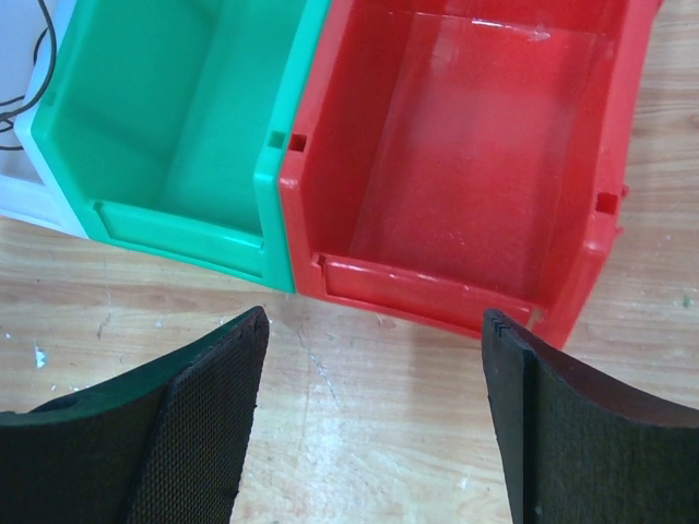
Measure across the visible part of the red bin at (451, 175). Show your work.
True size ≈ 11.9 cm
Opposite edges: (296, 120), (622, 178)
Size in the image = √((622 − 296)² + (178 − 120)²) = 331 px
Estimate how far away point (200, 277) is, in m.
0.266
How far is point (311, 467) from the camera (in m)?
0.238
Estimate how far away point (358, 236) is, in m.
0.249
